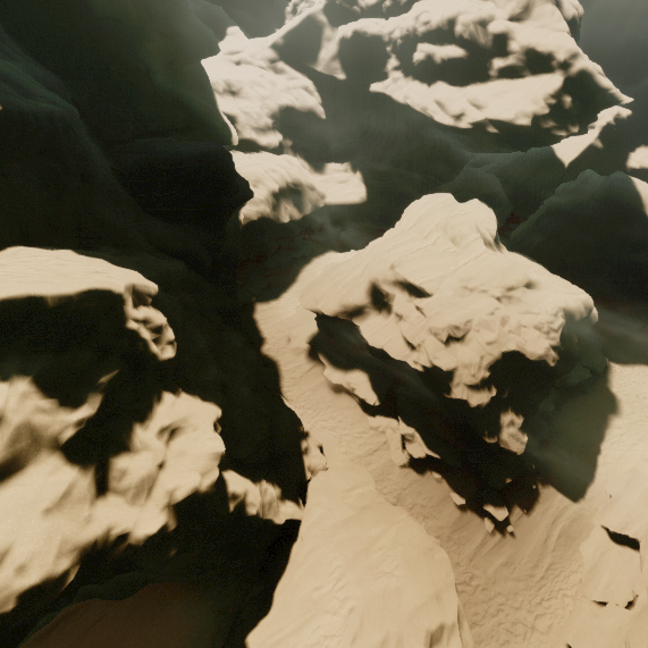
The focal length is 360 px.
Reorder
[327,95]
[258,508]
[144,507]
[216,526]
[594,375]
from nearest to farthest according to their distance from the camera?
[144,507] → [216,526] → [258,508] → [594,375] → [327,95]

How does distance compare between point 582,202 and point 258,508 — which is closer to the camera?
point 258,508

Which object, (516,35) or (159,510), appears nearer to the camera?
(159,510)

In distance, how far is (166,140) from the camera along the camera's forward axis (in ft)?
66.6

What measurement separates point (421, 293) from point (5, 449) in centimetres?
1869

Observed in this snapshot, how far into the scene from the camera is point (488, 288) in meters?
20.8

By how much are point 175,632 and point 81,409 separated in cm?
989

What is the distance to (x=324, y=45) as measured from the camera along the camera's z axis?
4409 centimetres

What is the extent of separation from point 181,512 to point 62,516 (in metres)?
2.42

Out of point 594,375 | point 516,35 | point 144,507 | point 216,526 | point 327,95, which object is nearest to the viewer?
point 144,507

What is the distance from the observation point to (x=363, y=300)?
22.0 meters

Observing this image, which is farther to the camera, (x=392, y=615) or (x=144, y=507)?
(x=392, y=615)

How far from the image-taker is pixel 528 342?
18.8 metres

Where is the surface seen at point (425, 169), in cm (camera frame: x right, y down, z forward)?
(1070, -1615, 3857)

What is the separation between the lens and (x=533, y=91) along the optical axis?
29.7 m

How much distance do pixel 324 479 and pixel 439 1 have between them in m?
49.0

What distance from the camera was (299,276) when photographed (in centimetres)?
3215

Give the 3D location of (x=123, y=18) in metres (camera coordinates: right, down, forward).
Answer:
(-10.88, -16.55, 20.85)

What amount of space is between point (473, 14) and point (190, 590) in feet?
155

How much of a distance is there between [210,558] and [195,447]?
13.3ft

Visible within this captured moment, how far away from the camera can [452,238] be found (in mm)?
23957

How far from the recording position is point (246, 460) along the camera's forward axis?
11553 mm

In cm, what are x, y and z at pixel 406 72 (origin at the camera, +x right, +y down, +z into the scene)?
(864, -2593, 3836)
